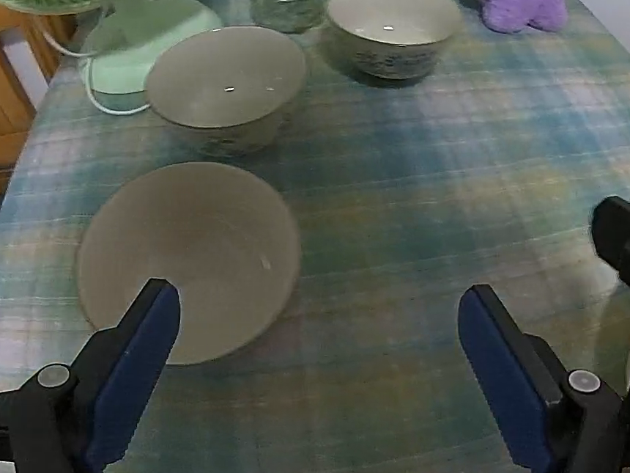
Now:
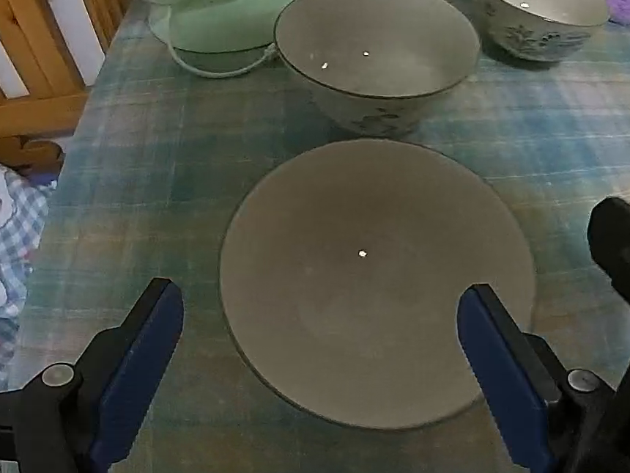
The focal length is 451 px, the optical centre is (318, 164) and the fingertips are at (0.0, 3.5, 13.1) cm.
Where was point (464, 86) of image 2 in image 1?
[320, 109]
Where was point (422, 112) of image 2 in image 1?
[257, 136]
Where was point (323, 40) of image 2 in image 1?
[187, 84]
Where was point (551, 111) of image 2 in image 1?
[405, 124]
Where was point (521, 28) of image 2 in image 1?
[368, 53]
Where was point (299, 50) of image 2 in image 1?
[163, 96]
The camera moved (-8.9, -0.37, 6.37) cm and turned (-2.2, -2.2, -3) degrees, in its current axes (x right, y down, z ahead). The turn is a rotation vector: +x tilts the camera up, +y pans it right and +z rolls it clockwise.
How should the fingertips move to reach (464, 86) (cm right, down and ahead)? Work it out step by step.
Match in image 1: (320, 109)
Lens distortion: small
Corrected for the turn = (320, 109) rotated by (2.2, 2.2, 3) degrees = (341, 92)
Shift in x = 341 - 464 = -123 px
Pixels from centre = 341 - 318 = 23 px
Depth = (focal length * move right - pixels from centre * move ahead) / shift = (451 * (-8.9) - 23 * 6.37) / (-123) = (-4013.9 - 146.51) / (-123) = -4160.41 / (-123) = 33.8 cm
Right of the camera ~ 11.5 cm
Down from the camera ~ -6.1 cm
Offset = (right, down, depth) - fingertips = (11.5, -6.1, 33.8) - (0.0, 3.5, 13.1) = (11.5, -9.6, 20.7) cm
Is that point where the fingertips would close? no
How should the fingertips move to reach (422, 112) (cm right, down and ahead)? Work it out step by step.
Match in image 1: (257, 136)
Lens distortion: small
Corrected for the turn = (257, 136) rotated by (2.2, 2.2, 3) degrees = (276, 116)
Shift in x = 276 - 422 = -146 px
Pixels from centre = 276 - 318 = -42 px
Depth = (focal length * move right - pixels from centre * move ahead) / shift = (451 * (-8.9) - (-42) * 6.37) / (-146) = (-4013.9 - (-267.54)) / (-146) = -3746.36 / (-146) = 25.7 cm
Right of the camera = (x - centre x) * depth / focal length = (422 - 318) * 25.7 / 451 = 5.9 cm
Down from the camera = (y - centre y) * depth / focal length = (112 - 164) * 25.7 / 451 = -3.0 cm
Offset = (right, down, depth) - fingertips = (5.9, -3.0, 25.7) - (0.0, 3.5, 13.1) = (5.9, -6.5, 12.6) cm
Is that point where the fingertips would close? no
